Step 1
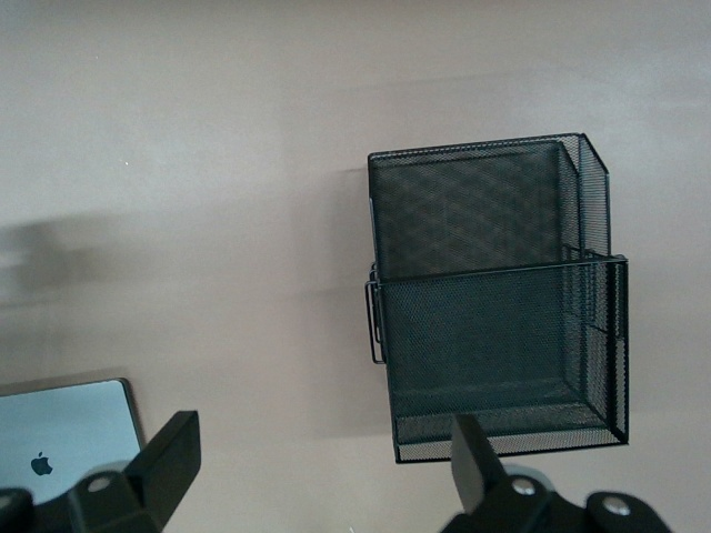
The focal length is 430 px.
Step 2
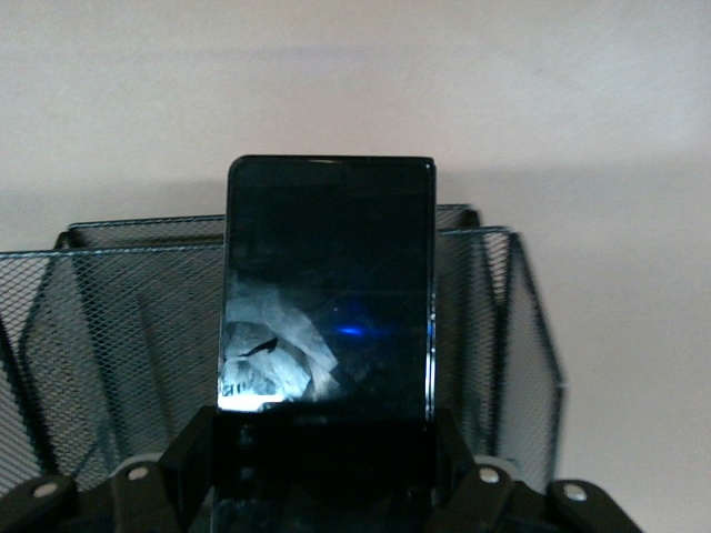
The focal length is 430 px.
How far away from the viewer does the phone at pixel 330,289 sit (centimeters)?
14.2 centimeters or so.
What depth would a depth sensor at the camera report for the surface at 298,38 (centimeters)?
It's about 22.7 centimeters away.
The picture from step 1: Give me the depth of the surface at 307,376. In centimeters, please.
60.4 centimeters or so.
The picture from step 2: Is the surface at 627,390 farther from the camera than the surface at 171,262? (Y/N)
Y.
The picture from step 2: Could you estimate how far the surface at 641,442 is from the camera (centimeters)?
Its depth is about 32.5 centimeters.
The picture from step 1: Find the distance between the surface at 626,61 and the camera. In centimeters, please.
52.8 centimeters, roughly.
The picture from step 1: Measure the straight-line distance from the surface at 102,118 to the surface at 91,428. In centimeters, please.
About 43.6 centimeters, straight-line.
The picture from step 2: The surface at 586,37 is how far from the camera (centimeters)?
Approximately 23.7 centimeters.
